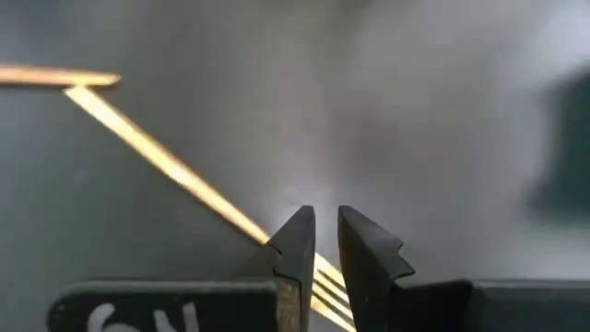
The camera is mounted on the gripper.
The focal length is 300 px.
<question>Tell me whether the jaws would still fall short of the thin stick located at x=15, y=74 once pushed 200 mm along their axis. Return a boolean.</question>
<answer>false</answer>
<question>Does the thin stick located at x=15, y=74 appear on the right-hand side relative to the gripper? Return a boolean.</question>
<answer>false</answer>
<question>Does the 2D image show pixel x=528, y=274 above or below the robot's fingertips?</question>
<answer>below</answer>
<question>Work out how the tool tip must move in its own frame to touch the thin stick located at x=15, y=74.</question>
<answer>169 mm left, 46 mm up, 77 mm forward</answer>
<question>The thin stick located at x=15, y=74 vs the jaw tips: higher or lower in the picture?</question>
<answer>higher</answer>
